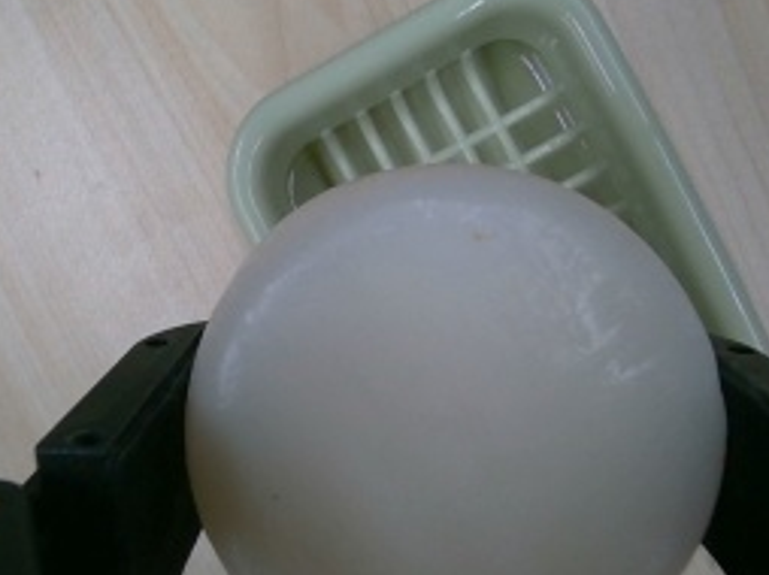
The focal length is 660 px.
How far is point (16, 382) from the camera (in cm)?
17.5
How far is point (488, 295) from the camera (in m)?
0.07
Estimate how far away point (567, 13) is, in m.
0.13
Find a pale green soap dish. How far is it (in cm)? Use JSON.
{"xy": [491, 80], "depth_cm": 14.3}
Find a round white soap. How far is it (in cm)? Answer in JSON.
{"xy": [455, 416], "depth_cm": 7.1}
